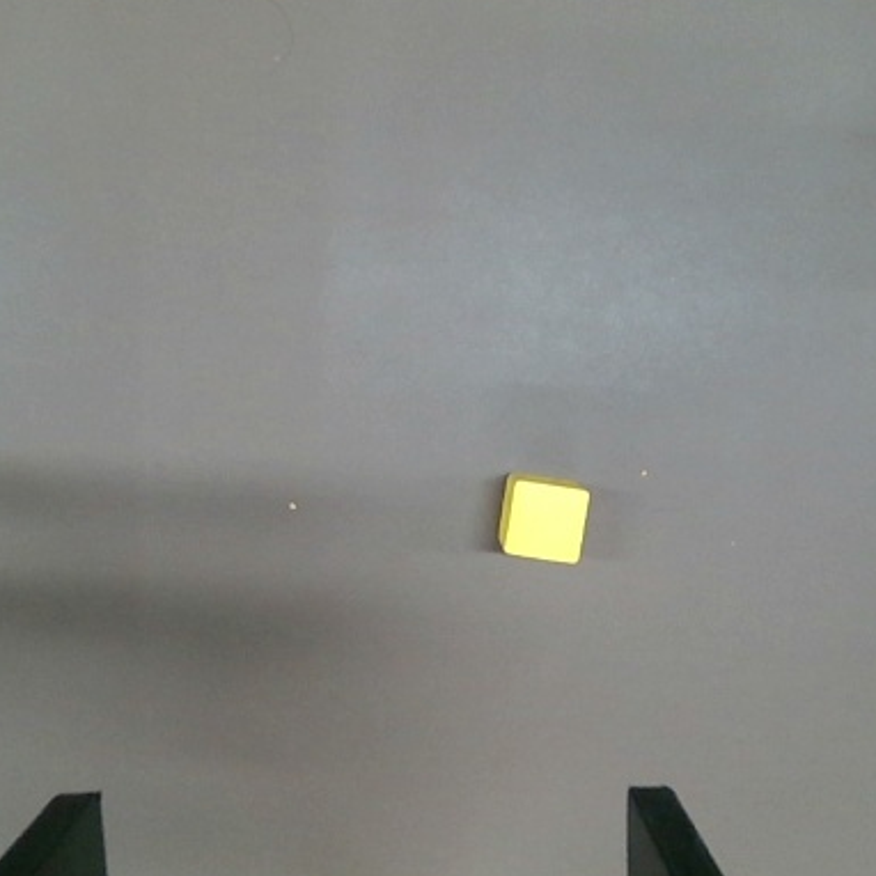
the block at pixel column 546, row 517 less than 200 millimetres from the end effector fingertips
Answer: no
